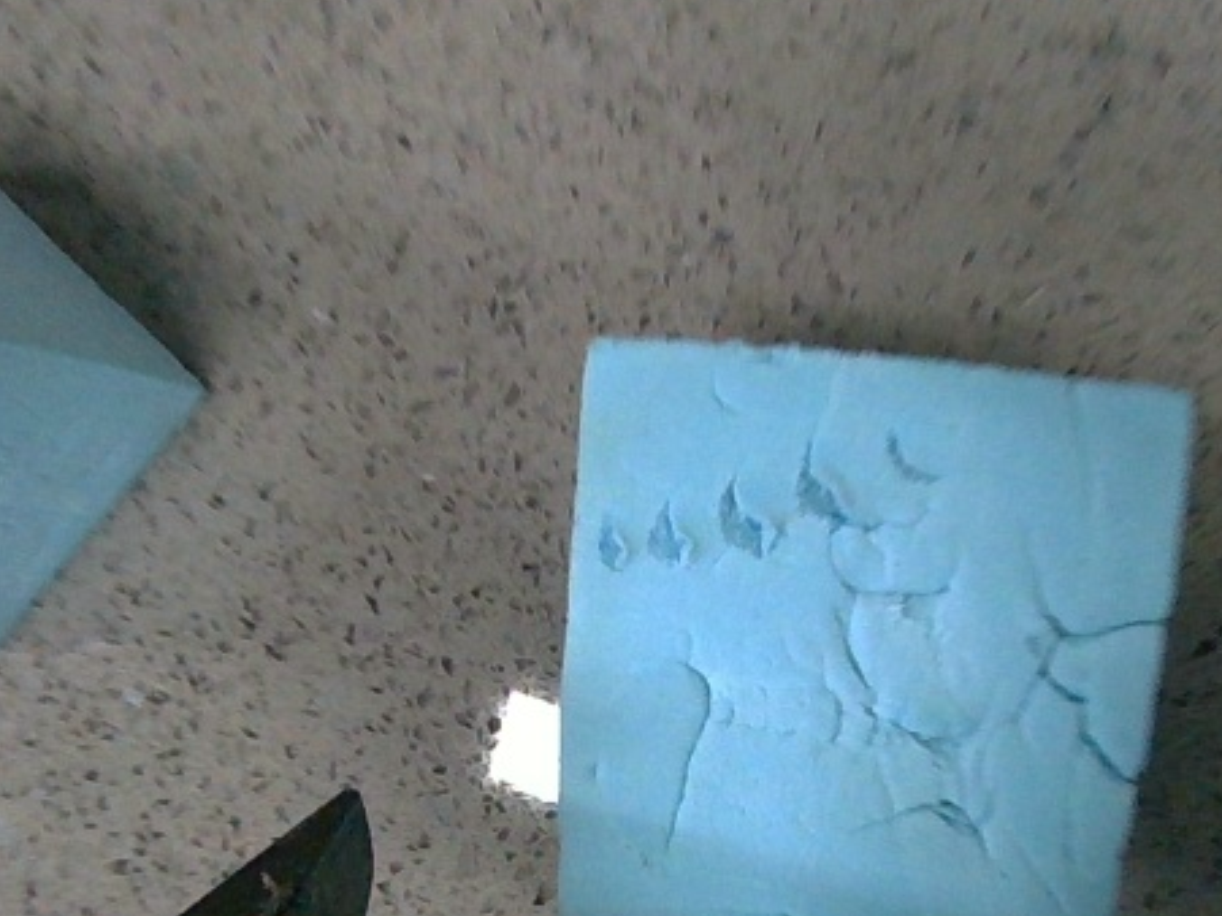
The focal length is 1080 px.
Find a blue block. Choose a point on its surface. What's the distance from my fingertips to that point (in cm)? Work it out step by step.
Where the fingertips would meet: pixel (796, 822), depth ≈ 10.0 cm
Blue block: pixel (876, 581), depth ≈ 10.1 cm
Ahead = object depth - fingertip depth = 10.1 - 10.0 = 0.1 cm
Right of the fingertips ≈ 0.8 cm
Down from the fingertips ≈ -2.2 cm
Straight-line distance = sqrt(ahead^2 + right^2 + down^2) = sqrt(0.1^2 + 0.8^2 + (-2.2)^2) = 2.3 cm
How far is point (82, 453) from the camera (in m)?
0.164
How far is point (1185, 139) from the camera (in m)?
0.152
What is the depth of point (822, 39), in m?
0.160
